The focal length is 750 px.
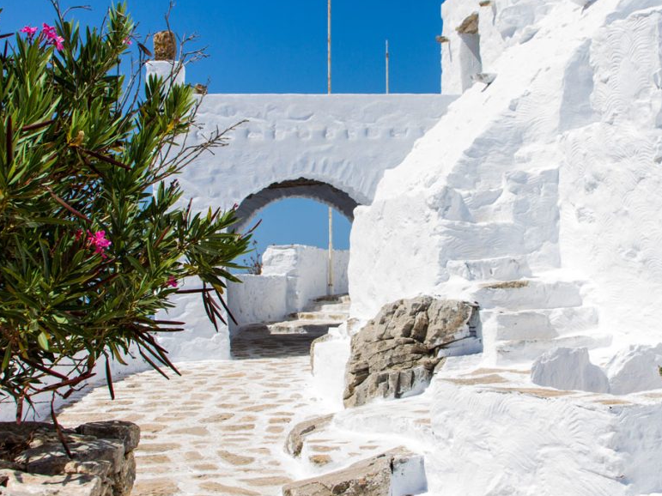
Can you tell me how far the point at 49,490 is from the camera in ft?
8.34

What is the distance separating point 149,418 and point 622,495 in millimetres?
4851

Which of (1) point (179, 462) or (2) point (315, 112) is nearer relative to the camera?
(1) point (179, 462)

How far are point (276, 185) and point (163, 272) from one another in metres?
9.71

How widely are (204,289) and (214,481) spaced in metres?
2.53

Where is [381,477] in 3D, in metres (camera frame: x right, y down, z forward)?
(0.28, 1.26, 4.14)

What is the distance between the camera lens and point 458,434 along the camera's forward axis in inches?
160

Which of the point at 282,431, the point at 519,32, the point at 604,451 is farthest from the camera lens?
the point at 519,32

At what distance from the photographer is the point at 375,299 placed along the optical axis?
24.5 feet

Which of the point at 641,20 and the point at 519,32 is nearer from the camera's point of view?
the point at 641,20

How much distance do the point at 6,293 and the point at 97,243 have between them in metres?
0.31

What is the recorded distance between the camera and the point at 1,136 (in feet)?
6.76

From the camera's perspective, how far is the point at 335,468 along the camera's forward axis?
4625mm

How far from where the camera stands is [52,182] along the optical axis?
8.53ft

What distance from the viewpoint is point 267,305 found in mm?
17337

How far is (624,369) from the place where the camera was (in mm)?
4223

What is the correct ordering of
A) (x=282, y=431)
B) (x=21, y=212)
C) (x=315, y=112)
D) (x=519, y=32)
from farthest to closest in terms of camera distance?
(x=315, y=112), (x=519, y=32), (x=282, y=431), (x=21, y=212)

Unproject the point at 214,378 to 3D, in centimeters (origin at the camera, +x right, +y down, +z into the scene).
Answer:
(-142, 159, 918)

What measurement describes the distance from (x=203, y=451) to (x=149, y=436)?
2.52 feet

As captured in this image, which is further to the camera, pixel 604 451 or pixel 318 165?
pixel 318 165

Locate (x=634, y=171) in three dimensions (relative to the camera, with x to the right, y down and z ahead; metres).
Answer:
(2.06, -0.52, 4.98)

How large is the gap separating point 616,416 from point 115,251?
221 cm

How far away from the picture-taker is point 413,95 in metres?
10.8
